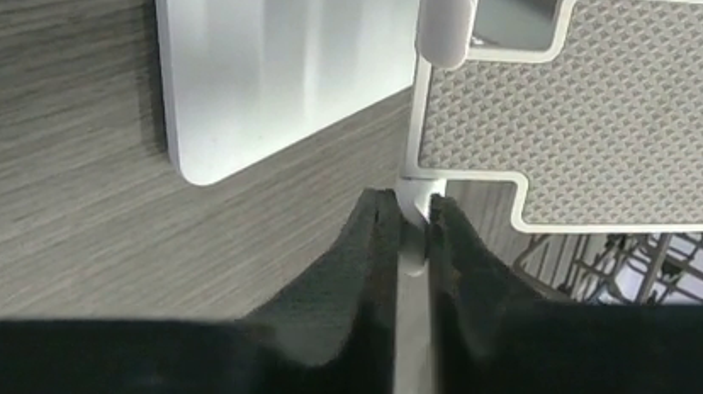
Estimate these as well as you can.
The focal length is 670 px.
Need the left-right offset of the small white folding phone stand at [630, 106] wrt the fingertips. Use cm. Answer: right by 5.1 cm
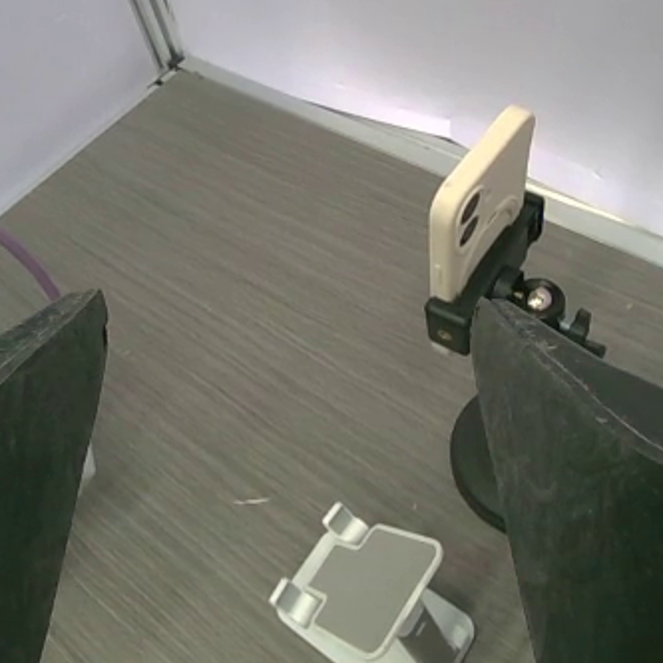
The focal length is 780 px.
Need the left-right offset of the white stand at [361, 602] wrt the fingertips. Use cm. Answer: right by 3.4 cm
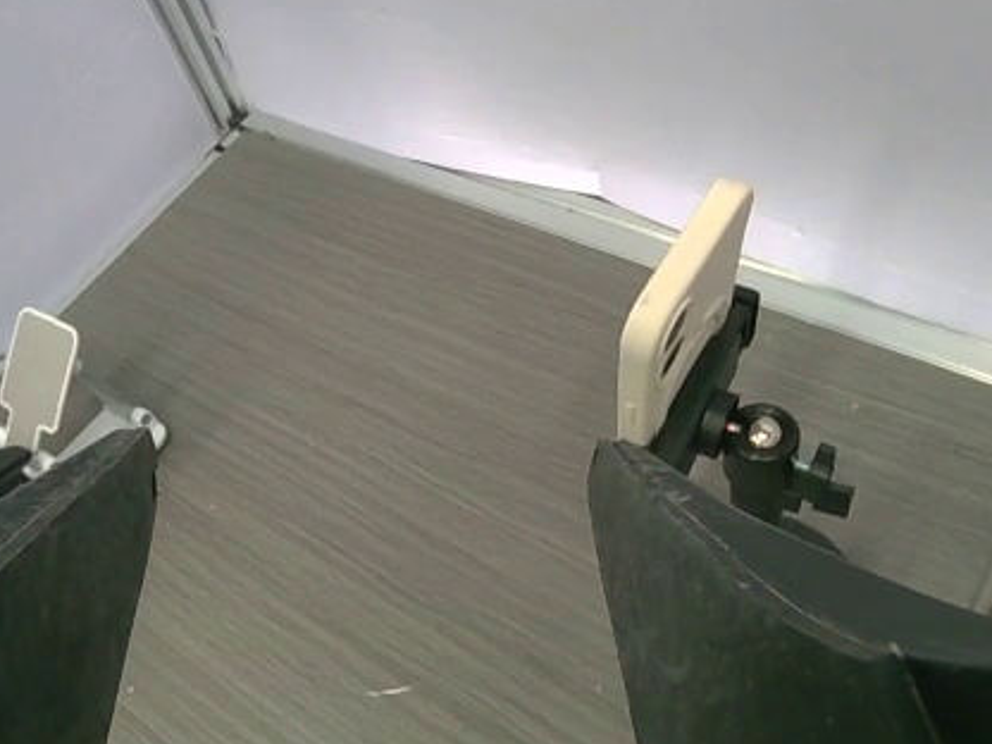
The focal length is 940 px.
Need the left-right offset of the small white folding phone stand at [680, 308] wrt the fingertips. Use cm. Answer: right by 9.5 cm
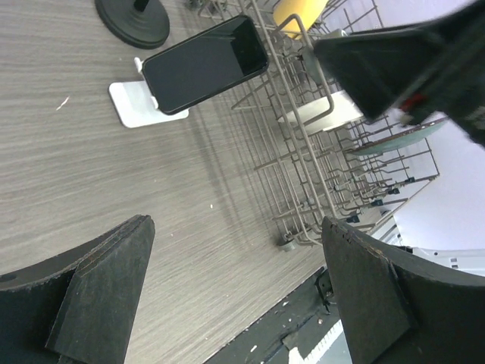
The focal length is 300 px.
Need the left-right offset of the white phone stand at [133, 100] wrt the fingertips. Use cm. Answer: left by 14.8 cm
